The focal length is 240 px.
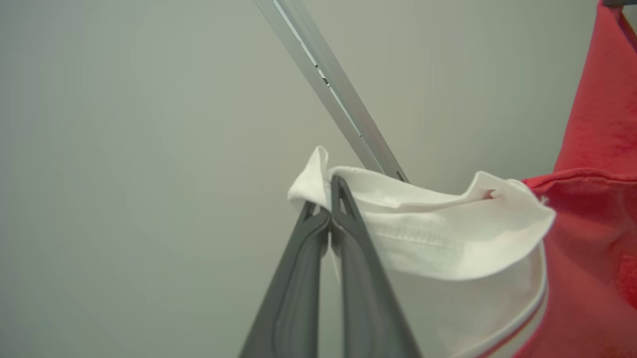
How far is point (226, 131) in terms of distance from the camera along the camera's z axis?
1.404ft

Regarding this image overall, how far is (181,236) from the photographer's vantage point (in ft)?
1.375

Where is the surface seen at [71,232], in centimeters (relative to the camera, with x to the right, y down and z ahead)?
(-38.6, 9.5, 36.1)

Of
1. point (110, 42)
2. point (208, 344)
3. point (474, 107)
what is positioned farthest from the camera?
point (474, 107)

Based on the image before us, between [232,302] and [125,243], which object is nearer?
[125,243]

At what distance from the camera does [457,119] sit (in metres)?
0.597

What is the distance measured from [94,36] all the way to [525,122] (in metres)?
0.982

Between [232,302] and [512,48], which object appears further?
[512,48]

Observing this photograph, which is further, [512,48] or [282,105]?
[512,48]

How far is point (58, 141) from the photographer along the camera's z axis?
346 millimetres

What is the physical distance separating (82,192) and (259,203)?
27.4 cm

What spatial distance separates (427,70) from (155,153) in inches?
22.82

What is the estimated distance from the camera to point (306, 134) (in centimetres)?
47.9

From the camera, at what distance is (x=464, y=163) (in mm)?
618

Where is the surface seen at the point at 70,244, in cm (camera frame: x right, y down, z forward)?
(-38.9, 11.4, 36.2)

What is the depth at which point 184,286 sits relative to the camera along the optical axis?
1.400 feet

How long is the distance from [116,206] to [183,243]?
121mm

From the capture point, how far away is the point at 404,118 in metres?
0.550

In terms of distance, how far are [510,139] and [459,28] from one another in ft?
1.096

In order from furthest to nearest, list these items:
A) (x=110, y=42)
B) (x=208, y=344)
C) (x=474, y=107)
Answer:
(x=474, y=107) → (x=208, y=344) → (x=110, y=42)

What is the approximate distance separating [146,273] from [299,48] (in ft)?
1.594

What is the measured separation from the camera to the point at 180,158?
0.407 metres

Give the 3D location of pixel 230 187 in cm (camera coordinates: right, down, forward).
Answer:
(-15.9, 2.7, 44.0)
